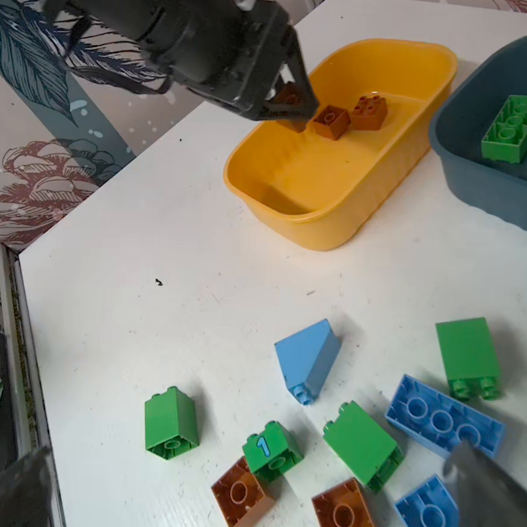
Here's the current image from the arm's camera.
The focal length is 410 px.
Vertically in the image, from the yellow plastic tub located at [313, 184] to the green brick located at [169, 409]: up or down?

Down.

To get the green lego located at [358, 440] over to the green brick located at [169, 409], would it have to go right or left in the image?

Left.

Would the green brick located at [169, 409] be too wide to fit between fingers spread 2 cm apart?

Yes.

Seen from the camera, does the yellow plastic tub located at [313, 184] appear closer or farther than the green lego located at [358, 440]?

Farther.

To put the yellow plastic tub located at [313, 184] where the green brick located at [169, 409] is, should it go right or left in the photo?

Left.

Should the green lego located at [358, 440] go down or up in the frame in order to reach the yellow plastic tub located at [313, 184]?

Up.

